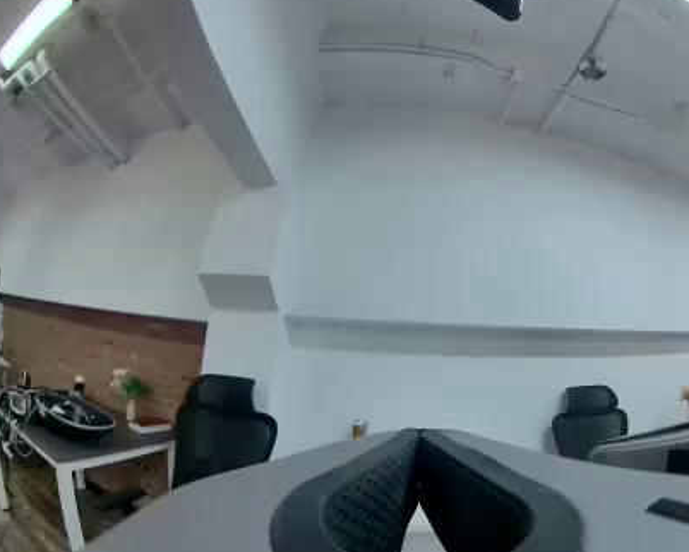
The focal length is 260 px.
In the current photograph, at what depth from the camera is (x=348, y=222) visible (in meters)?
1.438

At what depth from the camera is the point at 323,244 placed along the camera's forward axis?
1410mm

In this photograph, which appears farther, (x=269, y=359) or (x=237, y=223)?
(x=237, y=223)

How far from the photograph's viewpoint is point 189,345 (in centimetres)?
151.7

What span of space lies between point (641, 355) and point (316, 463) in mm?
2202

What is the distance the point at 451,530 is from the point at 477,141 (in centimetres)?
202.6

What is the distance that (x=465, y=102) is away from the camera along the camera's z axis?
5.179ft

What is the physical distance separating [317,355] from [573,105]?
2455mm

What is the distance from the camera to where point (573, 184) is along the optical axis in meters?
1.344

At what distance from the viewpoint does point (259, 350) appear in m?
1.229

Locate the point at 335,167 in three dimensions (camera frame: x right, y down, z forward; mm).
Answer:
(-77, -678, 1603)

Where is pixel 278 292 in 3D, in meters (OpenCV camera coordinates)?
(-0.318, 0.075, 1.271)

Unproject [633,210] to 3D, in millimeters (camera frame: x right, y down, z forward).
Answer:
(2163, -606, 1200)

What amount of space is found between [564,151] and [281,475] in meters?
2.433

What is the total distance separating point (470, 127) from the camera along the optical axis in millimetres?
1619

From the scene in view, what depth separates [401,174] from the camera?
4.978 ft

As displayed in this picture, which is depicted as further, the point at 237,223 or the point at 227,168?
the point at 227,168

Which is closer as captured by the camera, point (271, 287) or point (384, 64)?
point (271, 287)

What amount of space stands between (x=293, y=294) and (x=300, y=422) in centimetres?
66.1

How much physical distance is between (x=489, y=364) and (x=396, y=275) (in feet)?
2.296

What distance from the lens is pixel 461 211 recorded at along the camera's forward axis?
1.366 meters
